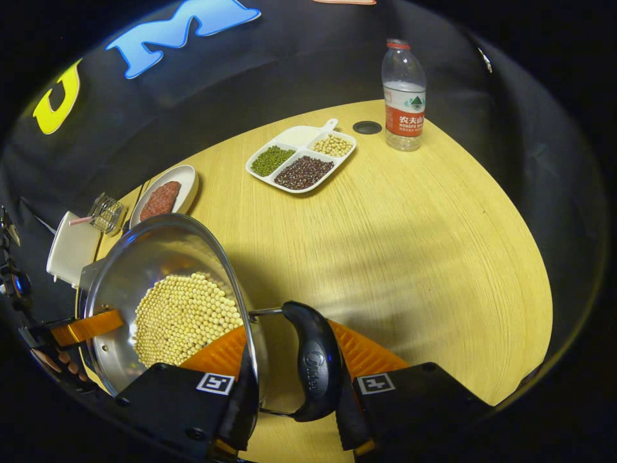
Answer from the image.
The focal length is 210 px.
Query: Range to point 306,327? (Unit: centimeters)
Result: 8.9
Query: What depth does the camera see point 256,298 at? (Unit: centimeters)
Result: 22.2
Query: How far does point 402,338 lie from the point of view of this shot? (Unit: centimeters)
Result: 15.8
